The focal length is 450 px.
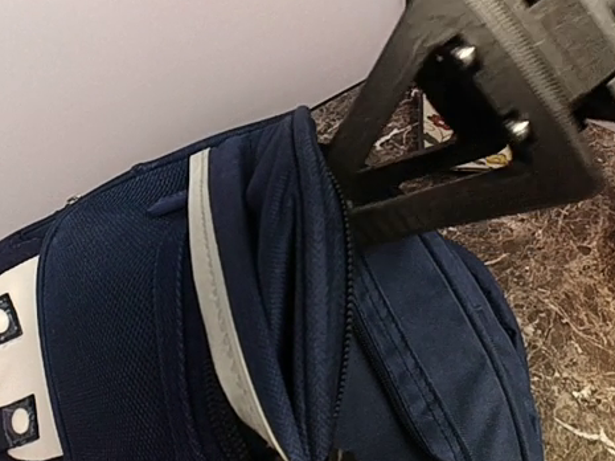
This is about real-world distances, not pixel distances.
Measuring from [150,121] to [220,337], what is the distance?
524mm

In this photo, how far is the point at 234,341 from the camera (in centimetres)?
9.8

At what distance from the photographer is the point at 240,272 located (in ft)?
0.356

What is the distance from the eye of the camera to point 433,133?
60.7 centimetres

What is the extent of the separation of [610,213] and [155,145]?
0.592m

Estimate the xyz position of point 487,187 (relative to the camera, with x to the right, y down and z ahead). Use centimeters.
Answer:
(4.5, -1.1, 10.8)

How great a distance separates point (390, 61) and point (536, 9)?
3.7cm

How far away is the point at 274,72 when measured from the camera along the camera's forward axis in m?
0.671

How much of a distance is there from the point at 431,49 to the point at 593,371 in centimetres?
36.4

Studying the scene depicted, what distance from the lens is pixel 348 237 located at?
113mm

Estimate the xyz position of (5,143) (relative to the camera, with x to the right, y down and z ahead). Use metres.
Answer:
(-0.349, -0.100, 0.439)

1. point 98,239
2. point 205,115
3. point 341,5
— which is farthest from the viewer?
point 341,5

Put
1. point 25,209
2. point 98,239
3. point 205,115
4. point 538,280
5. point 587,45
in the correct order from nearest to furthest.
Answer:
point 587,45, point 98,239, point 538,280, point 25,209, point 205,115

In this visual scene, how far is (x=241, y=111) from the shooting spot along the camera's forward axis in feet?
2.170

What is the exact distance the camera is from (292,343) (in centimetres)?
9.7

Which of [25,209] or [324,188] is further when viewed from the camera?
[25,209]

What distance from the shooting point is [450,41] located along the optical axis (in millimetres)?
95

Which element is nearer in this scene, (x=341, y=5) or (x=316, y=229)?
(x=316, y=229)

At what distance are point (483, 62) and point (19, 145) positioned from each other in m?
0.523

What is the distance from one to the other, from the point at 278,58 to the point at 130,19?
0.820 feet

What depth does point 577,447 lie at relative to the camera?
0.948 feet

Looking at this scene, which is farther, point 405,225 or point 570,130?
point 405,225

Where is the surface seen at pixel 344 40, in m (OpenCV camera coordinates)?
(0.065, -0.331, 0.743)
